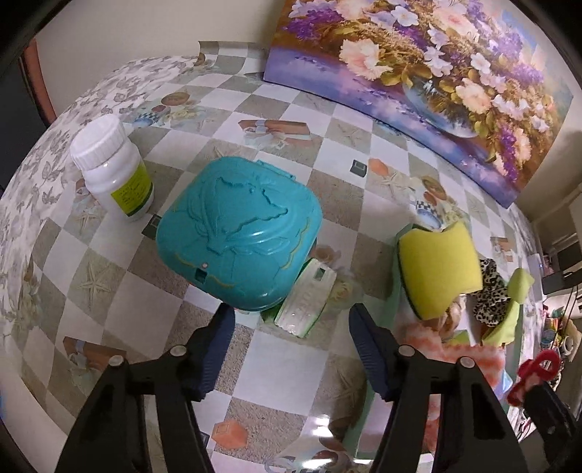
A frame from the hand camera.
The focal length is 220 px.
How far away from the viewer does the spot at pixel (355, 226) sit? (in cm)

It's roughly 22.7 centimeters from the lens.

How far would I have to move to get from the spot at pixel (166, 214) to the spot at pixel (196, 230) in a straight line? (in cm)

About 2.3 centimeters, straight-line.

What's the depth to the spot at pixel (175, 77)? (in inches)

Approximately 11.6 inches.

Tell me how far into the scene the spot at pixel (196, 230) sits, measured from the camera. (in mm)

Roughly 106 millimeters from the viewpoint.

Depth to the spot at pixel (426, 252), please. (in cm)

Around 15.6 centimeters.

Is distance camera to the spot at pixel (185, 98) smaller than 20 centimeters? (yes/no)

No.

